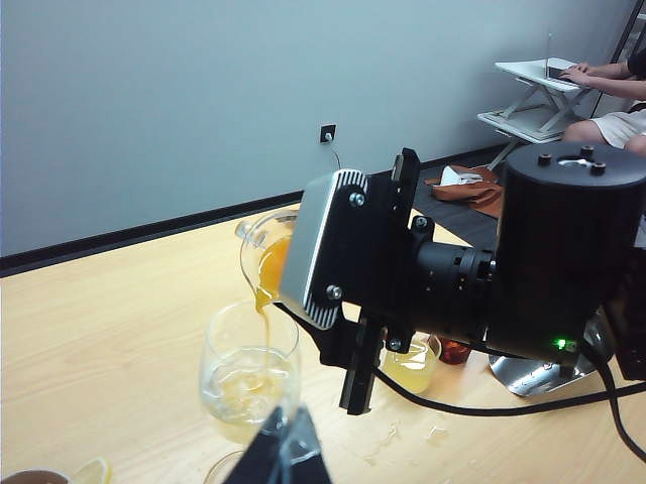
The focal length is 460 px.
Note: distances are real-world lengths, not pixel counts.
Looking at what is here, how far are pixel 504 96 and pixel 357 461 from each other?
10.745 feet

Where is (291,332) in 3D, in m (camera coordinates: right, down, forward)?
(-0.030, 0.067, 0.343)

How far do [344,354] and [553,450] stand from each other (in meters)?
0.38

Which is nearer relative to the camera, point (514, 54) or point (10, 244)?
point (10, 244)

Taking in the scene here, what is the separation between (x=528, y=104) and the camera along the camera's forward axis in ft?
10.76

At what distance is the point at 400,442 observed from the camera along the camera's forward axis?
491mm

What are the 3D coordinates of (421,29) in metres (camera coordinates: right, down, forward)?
(0.472, -1.125, 2.424)

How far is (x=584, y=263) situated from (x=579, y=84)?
2745mm

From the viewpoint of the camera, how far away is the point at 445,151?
3.21m

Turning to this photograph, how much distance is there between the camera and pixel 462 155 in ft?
10.98

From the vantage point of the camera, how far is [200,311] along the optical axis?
61.9 cm

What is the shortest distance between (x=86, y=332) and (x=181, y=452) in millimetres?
212

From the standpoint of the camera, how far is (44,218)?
5.865 feet

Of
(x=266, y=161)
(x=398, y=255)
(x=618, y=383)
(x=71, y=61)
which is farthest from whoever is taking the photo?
(x=266, y=161)

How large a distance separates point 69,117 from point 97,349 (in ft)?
4.57

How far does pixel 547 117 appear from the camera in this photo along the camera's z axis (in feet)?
10.31

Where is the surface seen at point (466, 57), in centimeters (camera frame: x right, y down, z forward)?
(81.5, -111.8, 277.6)

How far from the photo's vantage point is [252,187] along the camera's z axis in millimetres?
2324

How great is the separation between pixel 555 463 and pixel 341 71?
207.8 centimetres

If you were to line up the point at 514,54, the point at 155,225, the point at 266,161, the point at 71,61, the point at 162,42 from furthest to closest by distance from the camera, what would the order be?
the point at 514,54 → the point at 266,161 → the point at 155,225 → the point at 162,42 → the point at 71,61

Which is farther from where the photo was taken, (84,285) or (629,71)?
(629,71)

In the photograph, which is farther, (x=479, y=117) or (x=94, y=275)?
(x=479, y=117)

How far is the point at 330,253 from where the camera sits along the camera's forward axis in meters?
0.21
